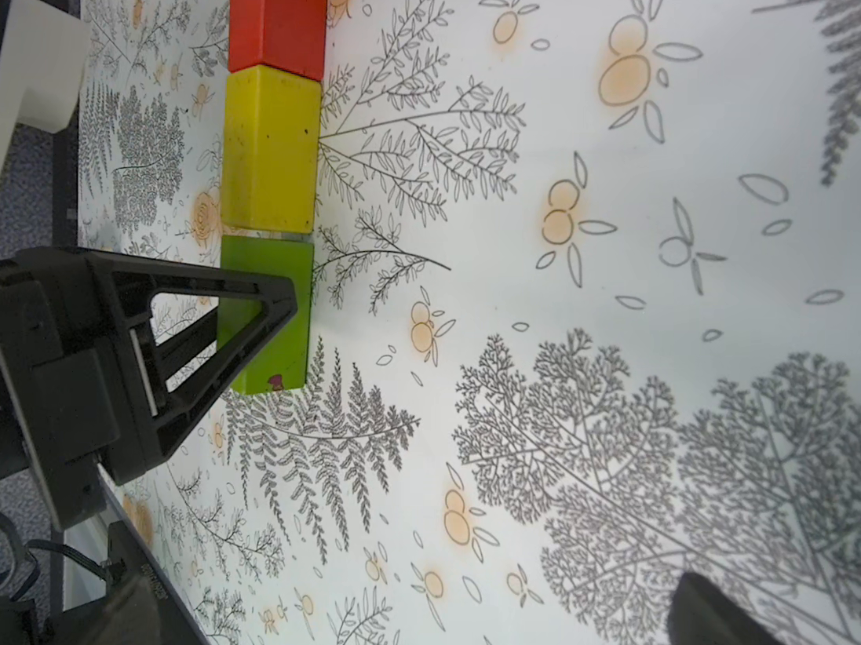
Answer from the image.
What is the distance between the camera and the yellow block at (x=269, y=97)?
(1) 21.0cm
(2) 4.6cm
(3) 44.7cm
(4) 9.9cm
1
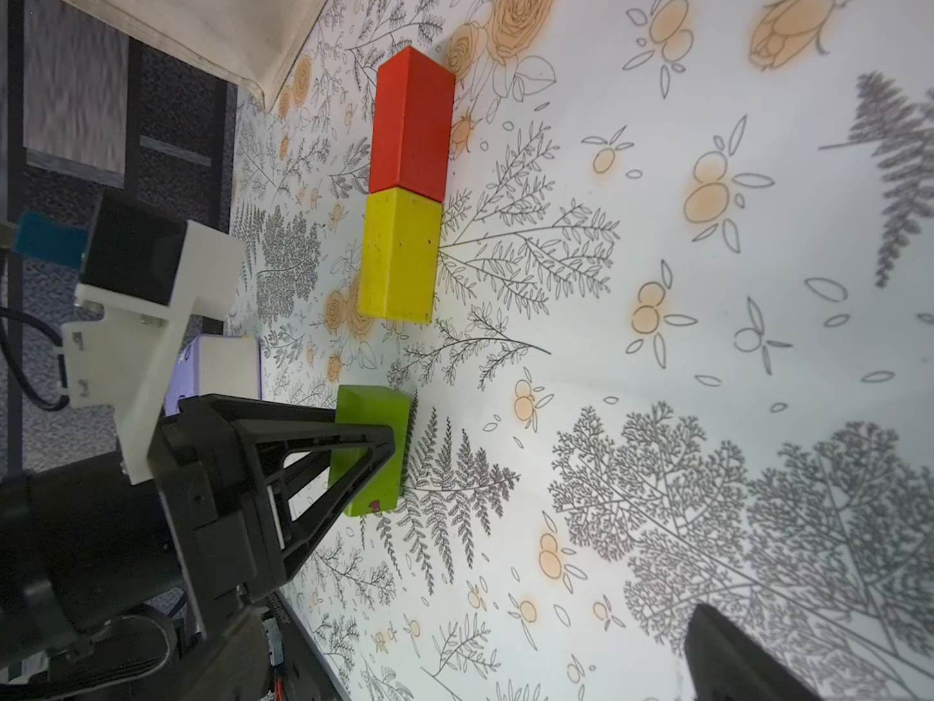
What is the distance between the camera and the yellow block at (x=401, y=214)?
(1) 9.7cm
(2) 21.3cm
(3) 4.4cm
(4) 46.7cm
2
